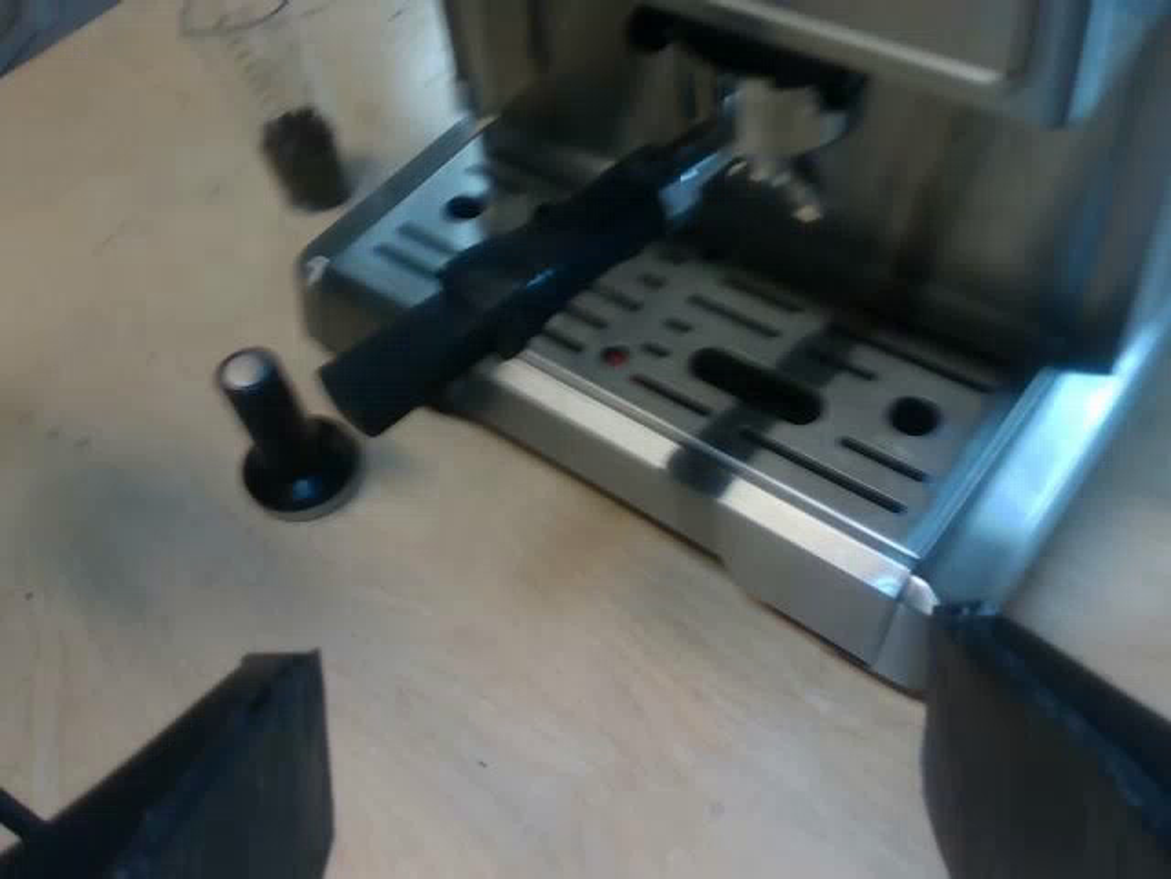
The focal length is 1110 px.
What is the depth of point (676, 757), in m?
0.395
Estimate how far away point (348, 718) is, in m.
0.418
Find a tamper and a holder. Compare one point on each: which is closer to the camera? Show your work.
Tamper: pixel (279, 440), depth ≈ 45.2 cm
Holder: pixel (778, 129), depth ≈ 34.2 cm
Compare the depths: 34.2 < 45.2
Answer: holder
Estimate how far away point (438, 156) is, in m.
0.529
